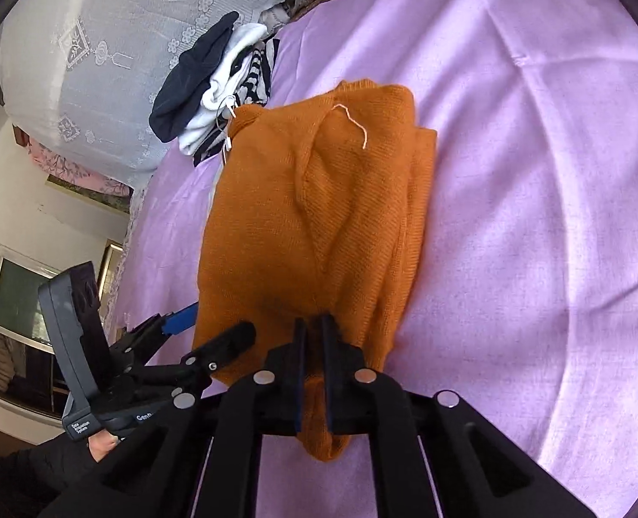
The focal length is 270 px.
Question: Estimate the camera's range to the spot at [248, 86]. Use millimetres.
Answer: ~302 millimeters

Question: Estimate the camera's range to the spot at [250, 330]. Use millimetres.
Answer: ~145 millimeters

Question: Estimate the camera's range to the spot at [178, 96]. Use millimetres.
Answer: ~276 millimeters

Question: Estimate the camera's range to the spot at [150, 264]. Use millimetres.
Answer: ~462 millimeters

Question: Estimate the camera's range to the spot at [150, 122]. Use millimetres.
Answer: ~310 millimeters

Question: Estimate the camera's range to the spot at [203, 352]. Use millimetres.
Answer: ~134 millimeters

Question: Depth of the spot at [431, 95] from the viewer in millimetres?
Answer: ~130 millimeters

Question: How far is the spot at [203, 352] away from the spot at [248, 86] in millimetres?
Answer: ~338 millimeters

